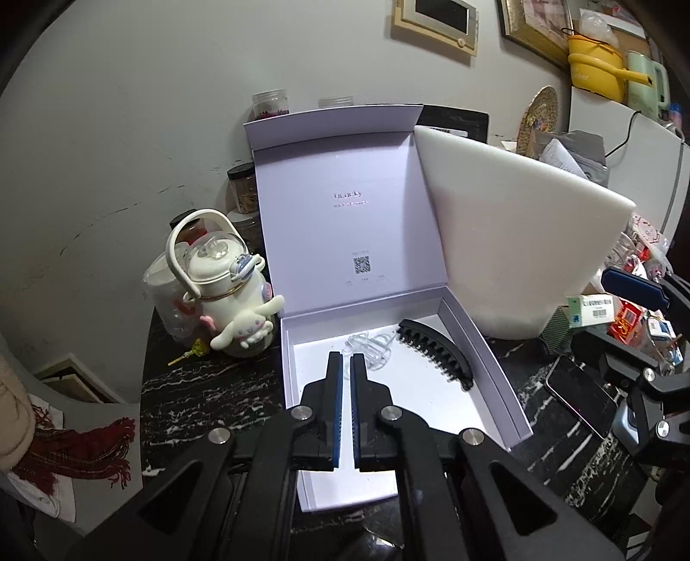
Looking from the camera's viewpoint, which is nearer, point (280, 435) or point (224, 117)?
point (280, 435)

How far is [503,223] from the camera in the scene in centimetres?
24.8

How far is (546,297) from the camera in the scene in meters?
0.273

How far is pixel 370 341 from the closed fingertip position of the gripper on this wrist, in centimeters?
22.0

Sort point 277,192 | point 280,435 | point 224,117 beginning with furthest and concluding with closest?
point 224,117 > point 277,192 > point 280,435

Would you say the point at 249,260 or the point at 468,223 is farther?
the point at 468,223

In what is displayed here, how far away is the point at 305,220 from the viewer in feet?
1.028

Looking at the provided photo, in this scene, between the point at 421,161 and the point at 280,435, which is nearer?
the point at 280,435

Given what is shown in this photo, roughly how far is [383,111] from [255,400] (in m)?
0.396

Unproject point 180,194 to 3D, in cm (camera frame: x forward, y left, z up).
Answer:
(40.5, 30.9, 18.3)

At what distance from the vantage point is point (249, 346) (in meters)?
0.307

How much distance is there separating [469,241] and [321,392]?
277 mm

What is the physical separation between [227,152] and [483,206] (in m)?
0.423

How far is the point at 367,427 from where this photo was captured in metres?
0.075

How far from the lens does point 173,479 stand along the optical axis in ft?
0.151

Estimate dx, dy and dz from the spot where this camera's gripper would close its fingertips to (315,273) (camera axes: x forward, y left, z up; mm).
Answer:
(187, 34, 57)

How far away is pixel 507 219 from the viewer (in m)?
0.242

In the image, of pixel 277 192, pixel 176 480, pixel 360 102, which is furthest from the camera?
pixel 360 102

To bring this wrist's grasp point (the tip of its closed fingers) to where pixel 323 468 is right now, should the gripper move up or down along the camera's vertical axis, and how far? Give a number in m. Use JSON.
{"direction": "down", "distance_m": 0.018}

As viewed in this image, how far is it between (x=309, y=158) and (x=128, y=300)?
52.6cm

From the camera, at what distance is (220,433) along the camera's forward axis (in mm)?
66

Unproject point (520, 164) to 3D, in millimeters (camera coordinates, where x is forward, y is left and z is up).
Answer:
(192, -171, 123)

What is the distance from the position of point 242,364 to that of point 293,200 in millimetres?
230

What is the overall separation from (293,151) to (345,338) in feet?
0.852

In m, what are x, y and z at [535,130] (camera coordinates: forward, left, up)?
(0.403, -0.441, 0.370)

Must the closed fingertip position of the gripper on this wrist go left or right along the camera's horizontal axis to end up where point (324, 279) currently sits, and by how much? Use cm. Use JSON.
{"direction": "left", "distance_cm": 2.4}

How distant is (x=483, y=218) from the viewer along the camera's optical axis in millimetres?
264
